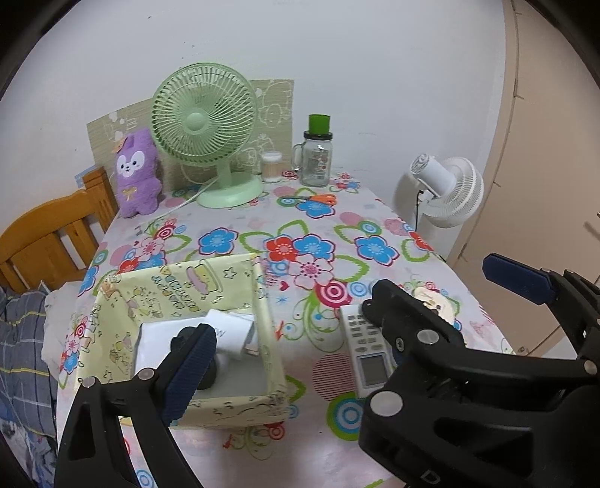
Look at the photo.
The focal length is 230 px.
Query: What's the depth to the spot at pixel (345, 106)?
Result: About 57.3 cm.
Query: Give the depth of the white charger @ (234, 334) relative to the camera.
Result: Estimated at 23.3 cm.
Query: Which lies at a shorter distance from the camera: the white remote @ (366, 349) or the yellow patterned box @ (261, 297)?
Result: The yellow patterned box is the nearer one.
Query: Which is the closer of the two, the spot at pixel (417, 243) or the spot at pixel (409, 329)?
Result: Pretty sure it's the spot at pixel (409, 329).
